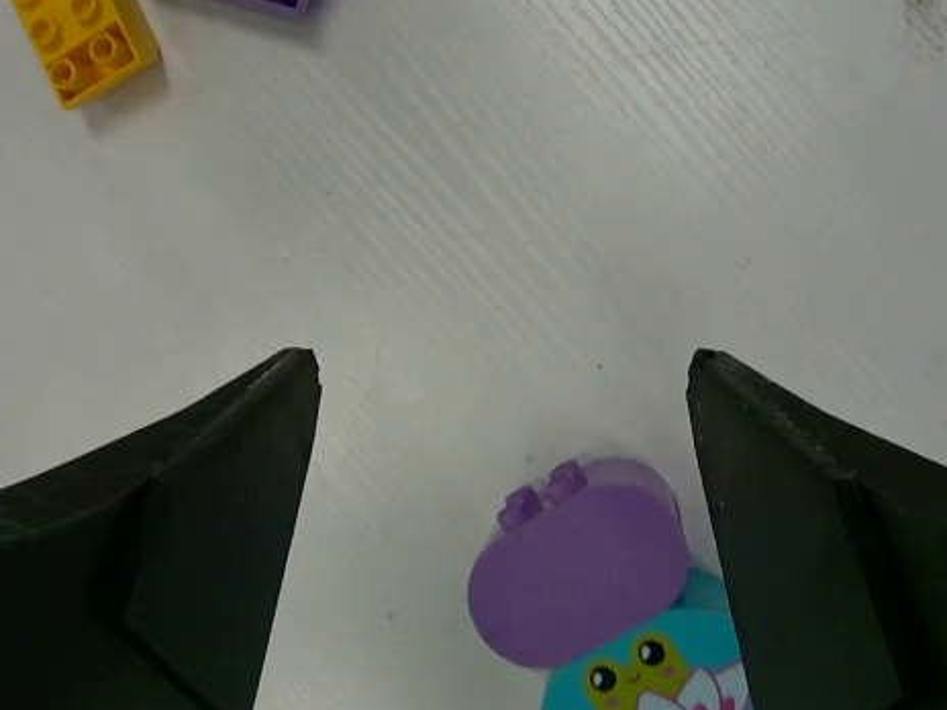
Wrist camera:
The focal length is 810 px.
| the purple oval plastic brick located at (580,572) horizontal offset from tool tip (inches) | right by 0.9 |
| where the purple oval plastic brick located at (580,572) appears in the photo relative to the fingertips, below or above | below |
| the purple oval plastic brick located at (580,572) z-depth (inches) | 8.4 |
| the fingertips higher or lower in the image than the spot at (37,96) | lower |
